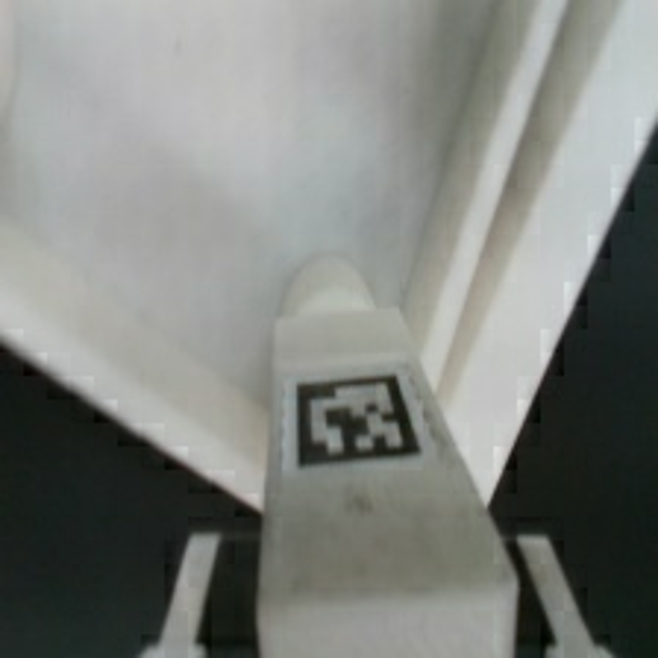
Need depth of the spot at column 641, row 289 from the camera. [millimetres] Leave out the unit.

163

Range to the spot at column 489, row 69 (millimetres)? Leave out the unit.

140

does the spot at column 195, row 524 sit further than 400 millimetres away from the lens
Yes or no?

no

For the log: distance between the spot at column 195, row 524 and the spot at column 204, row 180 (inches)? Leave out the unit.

2.6

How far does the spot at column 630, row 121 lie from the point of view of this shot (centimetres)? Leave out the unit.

12.4

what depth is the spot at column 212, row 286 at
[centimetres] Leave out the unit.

14.6

